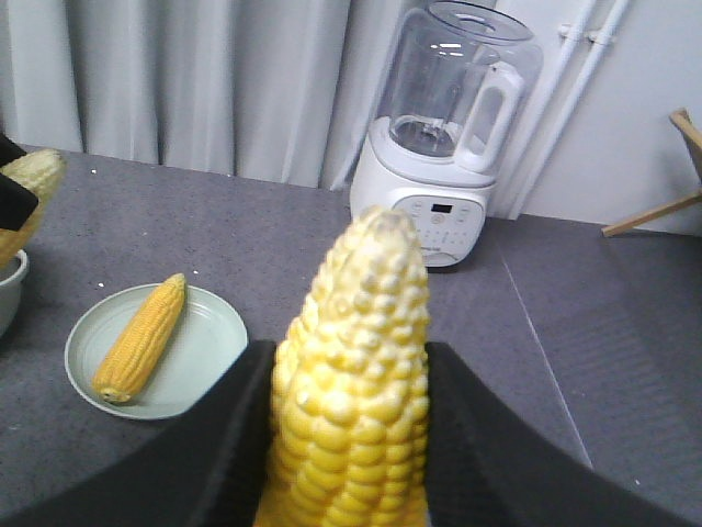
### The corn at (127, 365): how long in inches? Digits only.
6.5

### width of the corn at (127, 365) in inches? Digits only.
1.8

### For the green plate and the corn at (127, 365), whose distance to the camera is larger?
green plate

